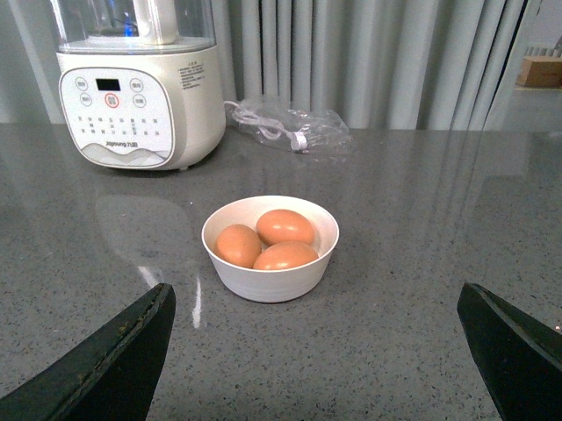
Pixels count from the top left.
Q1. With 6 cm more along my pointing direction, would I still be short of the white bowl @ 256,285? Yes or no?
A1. yes

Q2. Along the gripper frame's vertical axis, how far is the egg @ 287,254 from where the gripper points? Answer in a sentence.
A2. In the gripper's frame, the vertical correction needed to align with the egg @ 287,254 is 9.6 cm down.

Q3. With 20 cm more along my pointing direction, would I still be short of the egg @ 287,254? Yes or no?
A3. no

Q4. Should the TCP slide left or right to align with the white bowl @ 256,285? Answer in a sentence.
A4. The white bowl @ 256,285 is positioned to the gripper's left.

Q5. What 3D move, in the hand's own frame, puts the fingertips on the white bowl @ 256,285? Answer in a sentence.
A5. The TCP reaches the white bowl @ 256,285 after a tool-frame translation of 2.8 cm left, 11.3 cm down and 13.1 cm forward.

